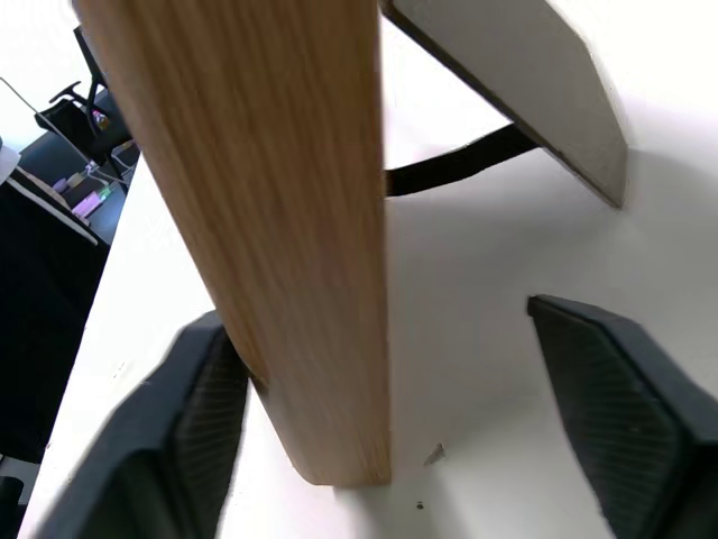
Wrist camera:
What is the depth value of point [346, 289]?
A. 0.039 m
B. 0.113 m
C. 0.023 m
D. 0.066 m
D
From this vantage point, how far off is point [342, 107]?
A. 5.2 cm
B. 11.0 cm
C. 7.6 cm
A
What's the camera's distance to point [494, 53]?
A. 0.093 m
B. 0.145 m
A
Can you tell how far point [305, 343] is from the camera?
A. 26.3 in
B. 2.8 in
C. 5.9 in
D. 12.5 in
B
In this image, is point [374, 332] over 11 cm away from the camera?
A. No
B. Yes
A
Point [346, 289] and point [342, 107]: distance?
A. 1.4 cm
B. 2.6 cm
B
